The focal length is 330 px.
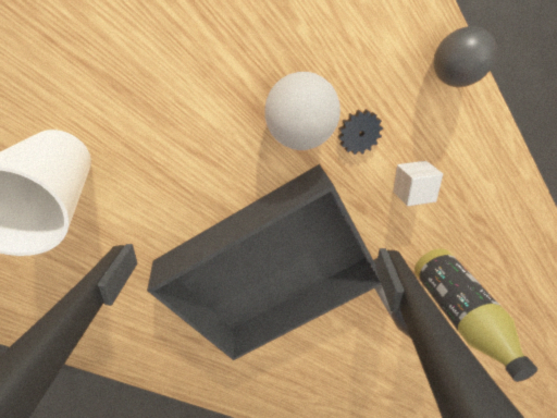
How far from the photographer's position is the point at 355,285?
47.9 centimetres

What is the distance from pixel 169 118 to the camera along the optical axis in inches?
13.67

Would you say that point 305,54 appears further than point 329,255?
No

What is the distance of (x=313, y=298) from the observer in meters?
0.50

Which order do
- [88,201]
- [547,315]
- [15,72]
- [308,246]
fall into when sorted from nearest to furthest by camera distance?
1. [15,72]
2. [88,201]
3. [308,246]
4. [547,315]

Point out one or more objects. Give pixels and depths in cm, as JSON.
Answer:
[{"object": "gear", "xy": [358, 125], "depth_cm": 38.1}, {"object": "cup", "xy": [31, 203], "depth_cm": 31.8}, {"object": "block", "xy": [417, 183], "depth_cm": 40.1}, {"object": "bin", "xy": [267, 267], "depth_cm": 47.9}, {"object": "bottle", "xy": [473, 311], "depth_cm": 43.2}, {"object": "ball", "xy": [301, 110], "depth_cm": 29.5}]

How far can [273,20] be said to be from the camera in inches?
12.47

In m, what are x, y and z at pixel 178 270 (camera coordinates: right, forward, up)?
(-0.117, 0.392, -0.072)

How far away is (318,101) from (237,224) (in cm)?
17.6

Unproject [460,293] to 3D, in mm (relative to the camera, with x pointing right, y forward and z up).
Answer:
(249, 457, -115)

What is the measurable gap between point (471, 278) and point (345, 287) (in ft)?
0.59

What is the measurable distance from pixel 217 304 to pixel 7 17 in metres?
0.40

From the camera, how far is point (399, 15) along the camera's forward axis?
1.098 feet

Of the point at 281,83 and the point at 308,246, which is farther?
the point at 308,246

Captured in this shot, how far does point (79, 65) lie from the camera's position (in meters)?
0.31

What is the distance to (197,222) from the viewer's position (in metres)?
0.42

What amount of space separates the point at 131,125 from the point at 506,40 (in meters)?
1.13

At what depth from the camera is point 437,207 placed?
0.48m
